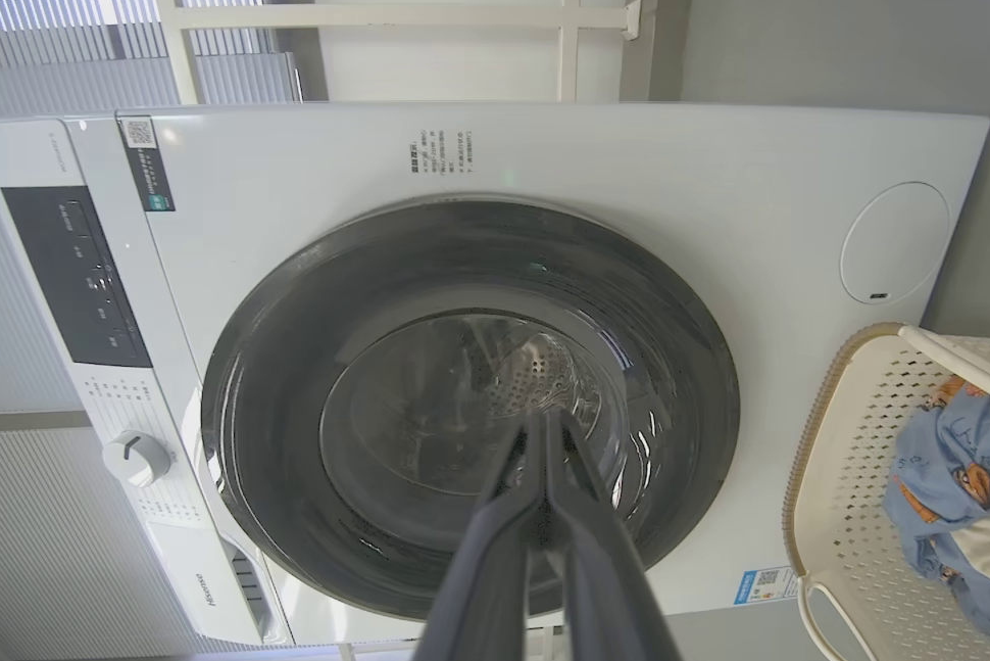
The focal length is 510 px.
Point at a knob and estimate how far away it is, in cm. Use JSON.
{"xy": [137, 457], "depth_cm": 43.3}
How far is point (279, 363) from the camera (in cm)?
38.9
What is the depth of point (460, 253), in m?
0.354
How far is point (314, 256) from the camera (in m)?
0.340
